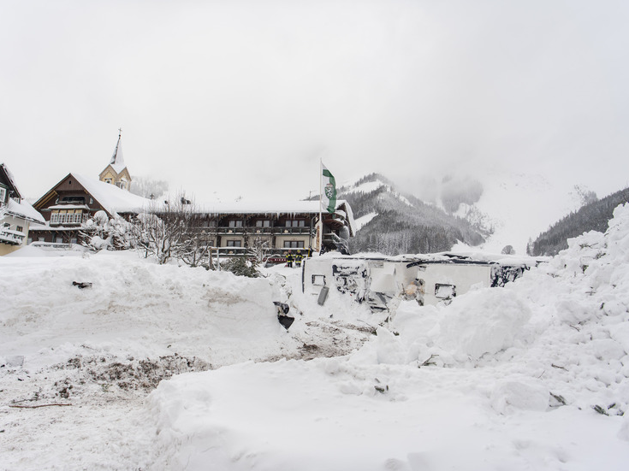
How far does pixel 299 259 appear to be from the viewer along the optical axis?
2885cm

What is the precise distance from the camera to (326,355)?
850 centimetres

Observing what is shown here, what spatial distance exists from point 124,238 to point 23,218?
17.1 m

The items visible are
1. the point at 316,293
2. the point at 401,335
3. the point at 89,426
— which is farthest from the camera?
the point at 316,293

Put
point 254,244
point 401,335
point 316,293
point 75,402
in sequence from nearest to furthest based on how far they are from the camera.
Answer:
point 75,402, point 401,335, point 316,293, point 254,244

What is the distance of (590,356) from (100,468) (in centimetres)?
534

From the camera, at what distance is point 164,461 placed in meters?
3.12

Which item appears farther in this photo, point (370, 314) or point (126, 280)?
point (370, 314)

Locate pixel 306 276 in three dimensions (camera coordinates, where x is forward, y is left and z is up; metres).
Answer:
(15.38, 0.35, -1.83)

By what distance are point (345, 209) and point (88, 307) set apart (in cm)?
3724

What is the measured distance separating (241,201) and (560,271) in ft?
133

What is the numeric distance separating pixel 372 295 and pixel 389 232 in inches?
2364

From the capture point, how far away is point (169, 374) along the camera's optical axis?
649cm

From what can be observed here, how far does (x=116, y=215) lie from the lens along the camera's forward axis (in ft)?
112

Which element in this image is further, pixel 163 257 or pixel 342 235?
pixel 342 235

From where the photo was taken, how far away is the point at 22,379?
5622mm

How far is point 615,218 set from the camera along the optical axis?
6.12 m

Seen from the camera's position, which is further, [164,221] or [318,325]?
[164,221]

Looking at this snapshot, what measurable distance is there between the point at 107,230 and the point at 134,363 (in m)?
26.5

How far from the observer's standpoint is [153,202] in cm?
3423

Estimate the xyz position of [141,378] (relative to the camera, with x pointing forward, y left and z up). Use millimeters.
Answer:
(6180, 3132, -2589)

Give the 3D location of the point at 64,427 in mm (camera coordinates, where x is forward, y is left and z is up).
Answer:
(3967, 2925, -2255)

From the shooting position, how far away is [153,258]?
23.1 meters
